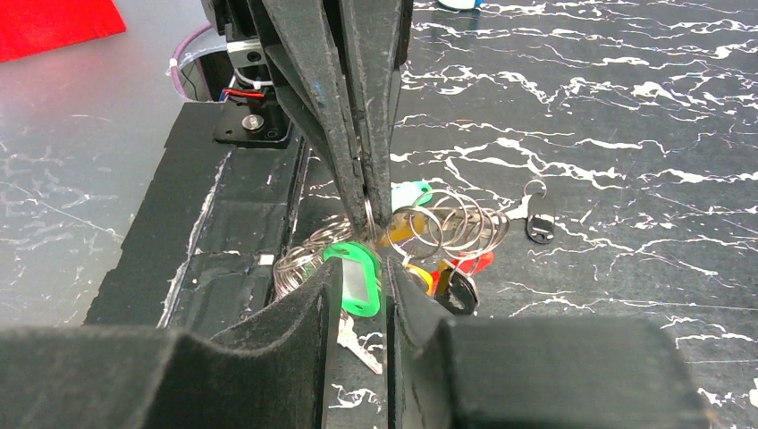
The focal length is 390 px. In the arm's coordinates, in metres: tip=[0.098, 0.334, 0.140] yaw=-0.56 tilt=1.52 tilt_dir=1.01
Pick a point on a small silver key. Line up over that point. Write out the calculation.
Small silver key: pixel (372, 365)
Going straight down, the gripper lands at: (359, 264)
Offset right in the picture ≈ 0.007 m
Offset up in the picture ≈ -0.002 m
Picture right, in the arm's axes = (cos(yaw), sin(yaw)) = (cos(-0.56), sin(-0.56)) = (0.847, -0.531)
Picture up, in the arm's axes = (-sin(yaw), cos(yaw)) = (0.531, 0.847)
Move = offset right · picture right + offset up · picture up = 0.007 · (0.847, -0.531) + (-0.002) · (0.531, 0.847) = (0.005, -0.005) m
Target = tip + move = (0.098, 0.334) + (0.005, -0.005) = (0.103, 0.329) m
Length of the move = √(0.005² + (-0.005)²) = 0.007 m
Already lined up (within 0.02 m)? 0.007 < 0.02, so yes
